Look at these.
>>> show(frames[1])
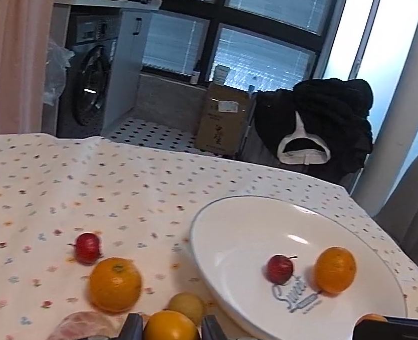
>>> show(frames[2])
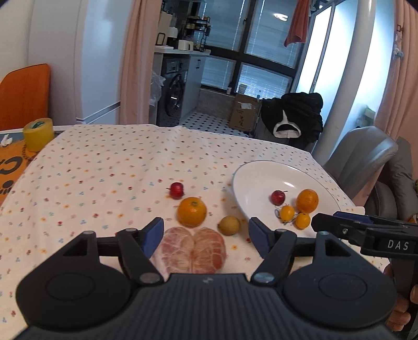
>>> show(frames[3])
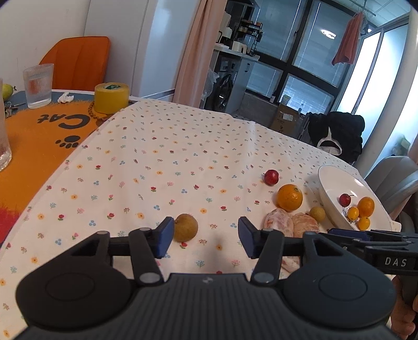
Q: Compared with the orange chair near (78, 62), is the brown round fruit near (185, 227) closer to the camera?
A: Yes.
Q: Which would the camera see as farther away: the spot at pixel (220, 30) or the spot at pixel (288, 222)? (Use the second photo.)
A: The spot at pixel (220, 30).
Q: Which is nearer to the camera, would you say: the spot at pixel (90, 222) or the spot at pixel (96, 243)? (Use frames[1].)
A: The spot at pixel (96, 243).
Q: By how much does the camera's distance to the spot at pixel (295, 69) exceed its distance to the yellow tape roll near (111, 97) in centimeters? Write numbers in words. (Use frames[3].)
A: One hundred ninety centimetres.
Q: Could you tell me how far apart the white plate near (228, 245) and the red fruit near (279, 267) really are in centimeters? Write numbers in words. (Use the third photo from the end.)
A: Five centimetres.
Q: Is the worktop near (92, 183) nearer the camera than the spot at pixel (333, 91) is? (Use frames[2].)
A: Yes.
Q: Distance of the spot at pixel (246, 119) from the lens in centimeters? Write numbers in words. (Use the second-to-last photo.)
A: Two hundred forty-three centimetres.
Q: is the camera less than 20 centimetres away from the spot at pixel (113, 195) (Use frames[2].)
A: No.
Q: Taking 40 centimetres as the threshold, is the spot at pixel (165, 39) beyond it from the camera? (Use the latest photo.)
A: Yes.
